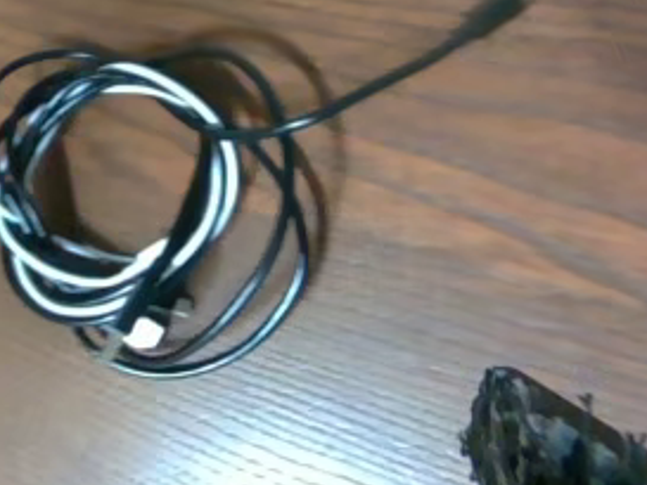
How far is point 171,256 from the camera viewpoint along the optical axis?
28.4 centimetres

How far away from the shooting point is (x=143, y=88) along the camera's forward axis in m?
0.290

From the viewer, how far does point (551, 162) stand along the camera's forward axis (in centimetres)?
26.9

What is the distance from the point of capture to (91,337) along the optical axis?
1.026ft

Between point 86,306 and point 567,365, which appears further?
point 86,306

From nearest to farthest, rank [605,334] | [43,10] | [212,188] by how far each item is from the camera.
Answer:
[605,334]
[212,188]
[43,10]

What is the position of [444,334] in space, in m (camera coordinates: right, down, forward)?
(0.038, 0.030, 0.276)

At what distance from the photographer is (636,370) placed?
260 millimetres

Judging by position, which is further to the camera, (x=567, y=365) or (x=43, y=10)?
(x=43, y=10)

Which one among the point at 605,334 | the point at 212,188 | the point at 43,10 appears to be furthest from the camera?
the point at 43,10

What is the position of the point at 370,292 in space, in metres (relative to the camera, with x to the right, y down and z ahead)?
(0.015, 0.017, 0.283)

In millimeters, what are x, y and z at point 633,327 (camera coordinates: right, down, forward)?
(91, 25, 261)

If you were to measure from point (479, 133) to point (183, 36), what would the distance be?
122 millimetres

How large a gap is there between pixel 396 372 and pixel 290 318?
0.041m

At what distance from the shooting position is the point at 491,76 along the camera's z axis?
0.902 feet

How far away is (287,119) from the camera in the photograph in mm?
290

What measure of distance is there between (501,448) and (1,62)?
31.1 cm

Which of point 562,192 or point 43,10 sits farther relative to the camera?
point 43,10

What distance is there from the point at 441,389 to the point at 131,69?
16.1 centimetres

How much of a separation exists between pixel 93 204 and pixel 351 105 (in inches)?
4.57

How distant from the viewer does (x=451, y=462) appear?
0.896 ft

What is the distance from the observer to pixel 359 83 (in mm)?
287

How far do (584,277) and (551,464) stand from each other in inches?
7.46
